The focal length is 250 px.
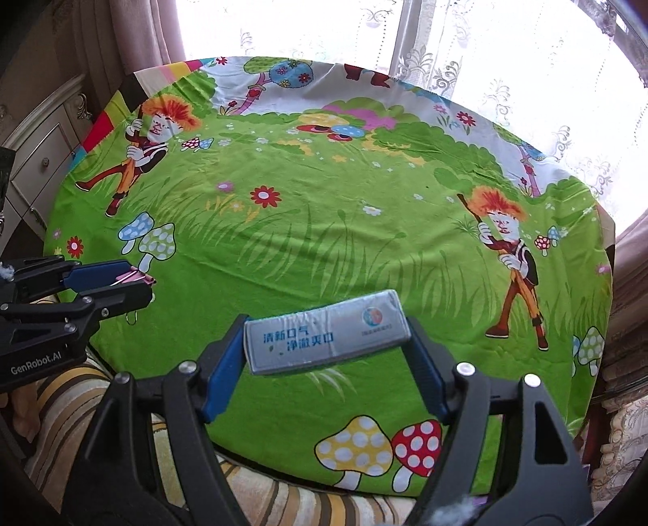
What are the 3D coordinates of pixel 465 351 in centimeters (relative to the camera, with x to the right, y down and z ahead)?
(13.3, 9.7, 20.0)

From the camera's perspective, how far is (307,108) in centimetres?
42.5

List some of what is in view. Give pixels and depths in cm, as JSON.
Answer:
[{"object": "silver gum pack", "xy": [326, 332], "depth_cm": 10.0}]

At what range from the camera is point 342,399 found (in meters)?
0.175

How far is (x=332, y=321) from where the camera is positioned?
4.00 inches

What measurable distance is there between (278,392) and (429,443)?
0.140m

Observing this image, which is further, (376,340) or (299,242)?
(299,242)

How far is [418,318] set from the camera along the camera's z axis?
218 millimetres

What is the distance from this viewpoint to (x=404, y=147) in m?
0.373

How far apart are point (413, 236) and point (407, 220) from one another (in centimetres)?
2.4

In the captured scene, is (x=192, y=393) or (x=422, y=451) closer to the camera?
(x=192, y=393)

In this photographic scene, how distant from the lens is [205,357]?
7.9 cm

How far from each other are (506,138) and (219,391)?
1.994ft

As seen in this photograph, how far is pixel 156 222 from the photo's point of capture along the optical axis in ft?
0.826

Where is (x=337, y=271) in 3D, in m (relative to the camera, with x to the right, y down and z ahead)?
(0.009, 0.019, 0.238)

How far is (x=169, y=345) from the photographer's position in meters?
0.182

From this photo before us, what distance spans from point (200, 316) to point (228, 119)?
1.214 feet

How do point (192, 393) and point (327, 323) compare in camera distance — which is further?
point (327, 323)
